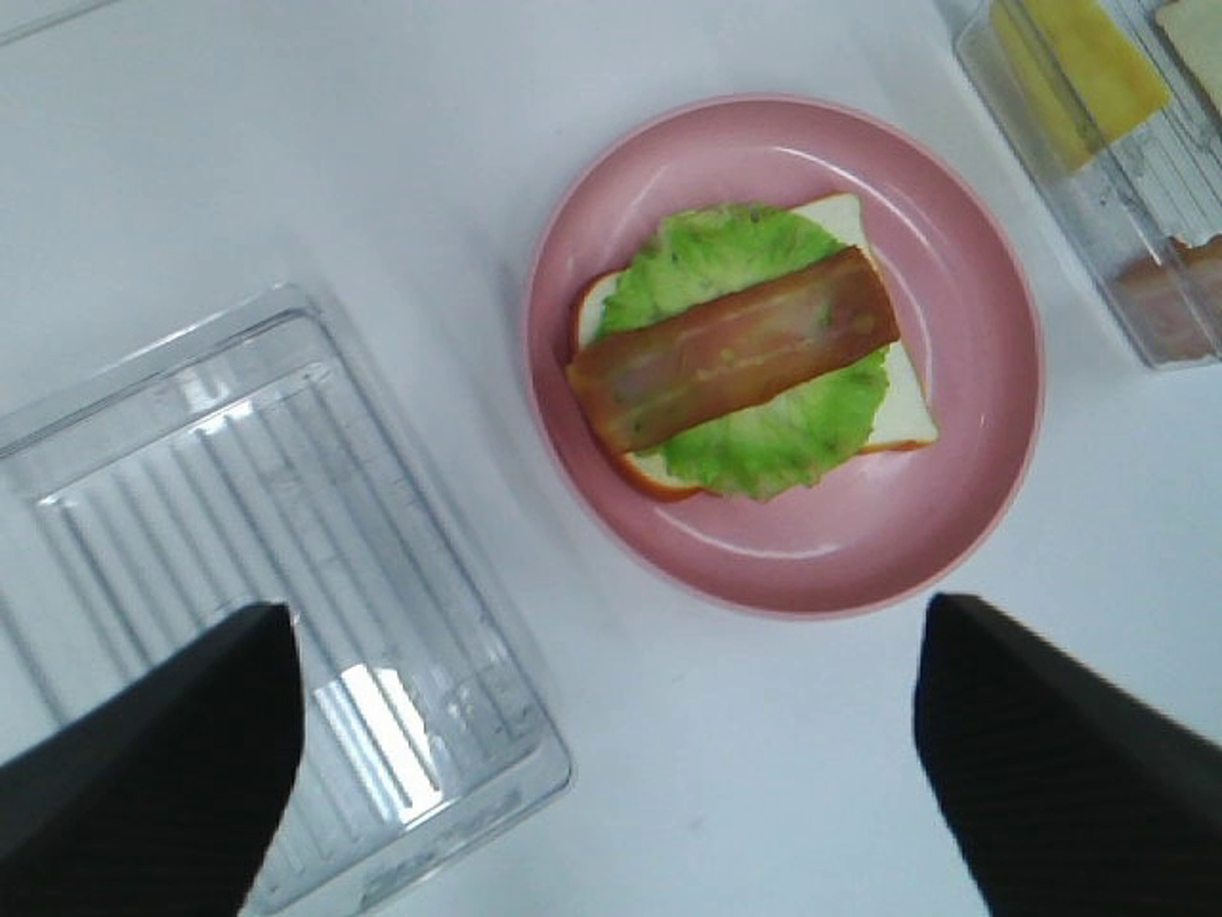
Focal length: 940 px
Accounting for perspective, the smaller of the bacon strip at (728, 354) and the pink plate at (854, 543) is the bacon strip.
The horizontal direction the pink plate at (854, 543) must move in the image to reach the yellow cheese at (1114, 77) is right.
The vertical direction in the picture that takes the yellow cheese to the bacon strip is down.
Which way the bacon strip moves to reach the yellow cheese, left or right in the image: right.
